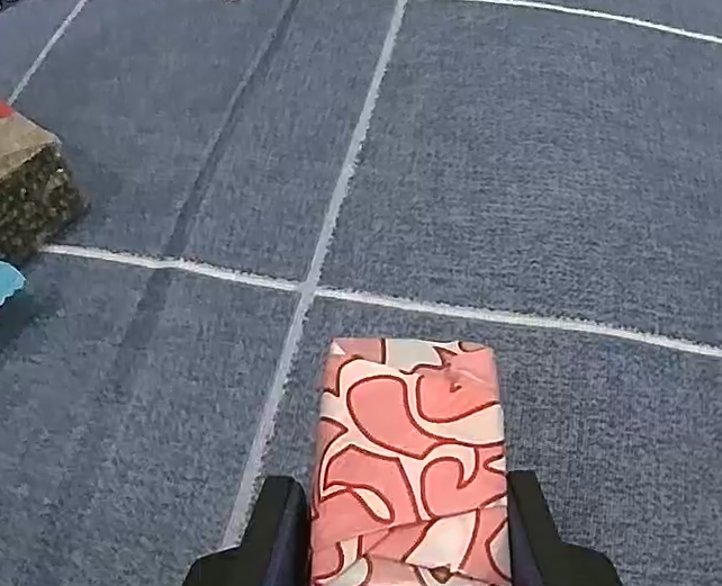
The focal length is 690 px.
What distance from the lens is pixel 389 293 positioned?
6.06 inches

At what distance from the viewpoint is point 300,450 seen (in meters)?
0.134

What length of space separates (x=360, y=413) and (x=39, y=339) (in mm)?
87

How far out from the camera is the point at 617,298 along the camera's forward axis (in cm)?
14.9

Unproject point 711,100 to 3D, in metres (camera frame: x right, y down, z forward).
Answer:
(0.105, -0.059, 0.186)

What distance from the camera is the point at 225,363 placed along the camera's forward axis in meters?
0.146

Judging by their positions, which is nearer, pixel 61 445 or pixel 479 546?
pixel 479 546

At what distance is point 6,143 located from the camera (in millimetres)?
155

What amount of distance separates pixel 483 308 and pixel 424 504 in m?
0.058

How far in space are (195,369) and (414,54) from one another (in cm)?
11.7

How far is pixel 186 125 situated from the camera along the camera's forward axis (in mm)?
191

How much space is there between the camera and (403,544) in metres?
0.099

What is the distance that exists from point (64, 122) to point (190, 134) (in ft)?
0.152

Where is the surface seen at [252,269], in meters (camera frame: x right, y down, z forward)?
(-0.025, -0.006, 0.160)

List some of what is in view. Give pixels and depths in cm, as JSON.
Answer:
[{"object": "pink wrapped block", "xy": [412, 477], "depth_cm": 10.5}, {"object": "blue gridded cloth", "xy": [625, 142], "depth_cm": 17.6}]

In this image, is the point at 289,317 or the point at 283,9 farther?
the point at 283,9

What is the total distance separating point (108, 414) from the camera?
0.462 ft
